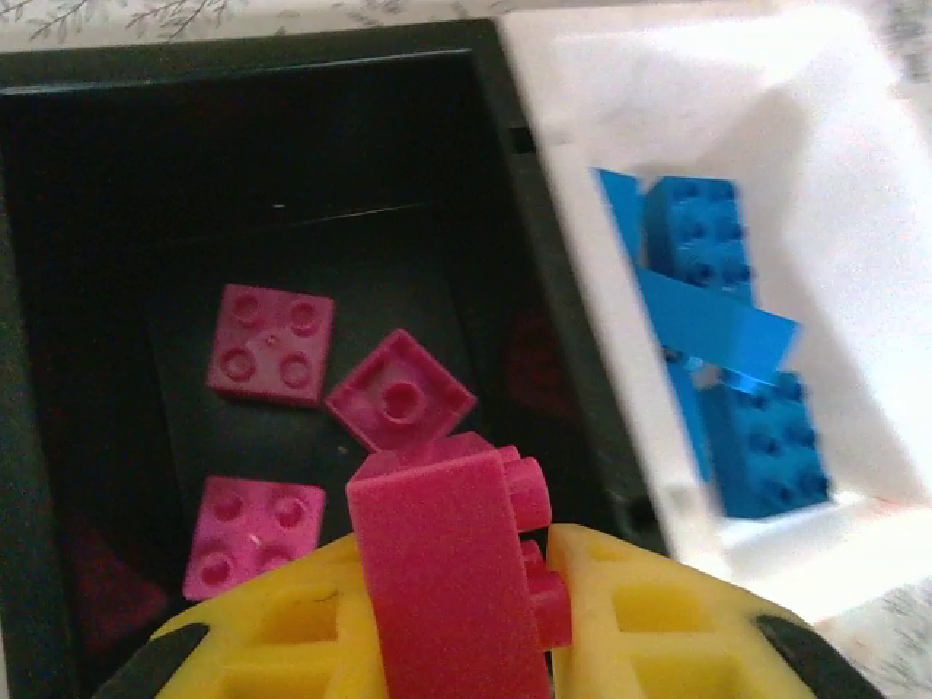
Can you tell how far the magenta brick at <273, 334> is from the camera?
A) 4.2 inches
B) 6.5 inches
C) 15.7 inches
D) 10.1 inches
B) 6.5 inches
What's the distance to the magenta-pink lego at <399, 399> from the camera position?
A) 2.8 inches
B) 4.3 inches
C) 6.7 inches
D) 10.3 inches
C) 6.7 inches
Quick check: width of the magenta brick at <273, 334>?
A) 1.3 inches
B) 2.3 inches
A) 1.3 inches
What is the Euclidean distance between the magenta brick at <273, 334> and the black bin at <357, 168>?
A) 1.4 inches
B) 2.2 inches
B) 2.2 inches
